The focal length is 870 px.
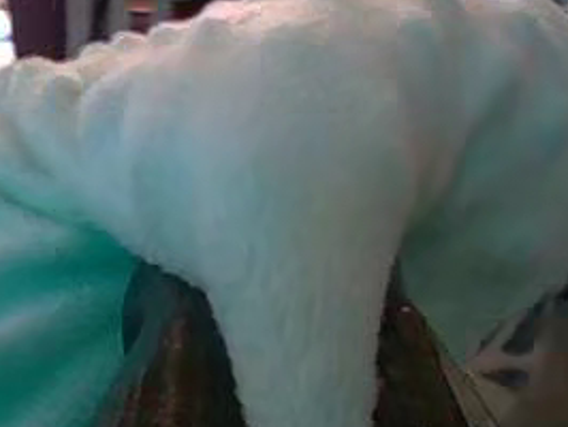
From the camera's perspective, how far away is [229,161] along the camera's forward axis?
0.072 metres

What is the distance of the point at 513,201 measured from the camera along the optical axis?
4.88 inches

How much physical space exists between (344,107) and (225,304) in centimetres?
2.1

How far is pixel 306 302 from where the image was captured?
0.214 feet

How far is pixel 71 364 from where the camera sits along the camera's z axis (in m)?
0.098

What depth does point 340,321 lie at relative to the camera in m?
0.065

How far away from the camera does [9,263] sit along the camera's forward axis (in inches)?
4.05

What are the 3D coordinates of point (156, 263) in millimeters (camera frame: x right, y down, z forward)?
(-12, 5, 83)

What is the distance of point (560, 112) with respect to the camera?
0.417 feet

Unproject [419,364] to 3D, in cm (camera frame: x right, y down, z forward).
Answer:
(1.0, 1.1, 6.7)

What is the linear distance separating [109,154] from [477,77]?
0.050 metres

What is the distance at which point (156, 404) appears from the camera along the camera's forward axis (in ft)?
0.202

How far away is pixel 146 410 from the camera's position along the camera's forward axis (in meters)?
0.061

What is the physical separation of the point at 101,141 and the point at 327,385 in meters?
0.045

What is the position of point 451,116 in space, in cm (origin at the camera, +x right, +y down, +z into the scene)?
(2.0, -1.2, 10.8)

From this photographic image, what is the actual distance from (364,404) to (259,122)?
0.081 feet
